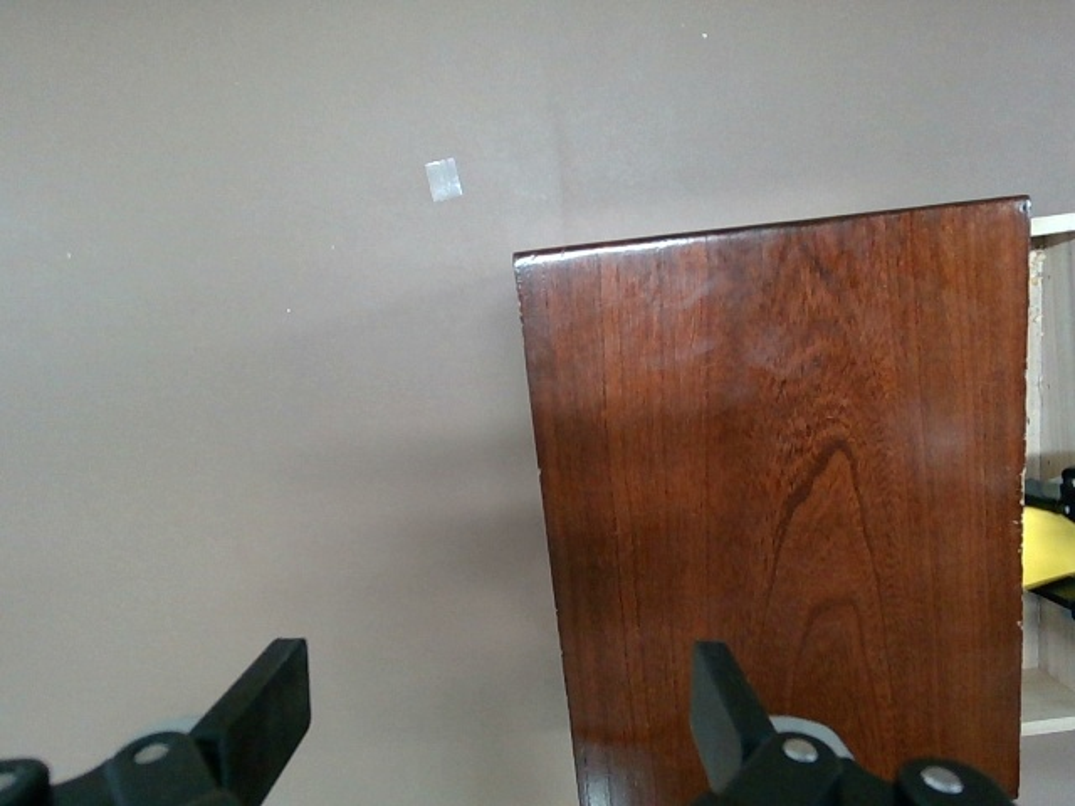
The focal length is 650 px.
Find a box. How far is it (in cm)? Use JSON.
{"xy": [788, 502], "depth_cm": 34.4}
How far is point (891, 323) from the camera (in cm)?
32.7
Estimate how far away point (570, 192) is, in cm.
51.5
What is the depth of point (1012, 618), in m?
0.36
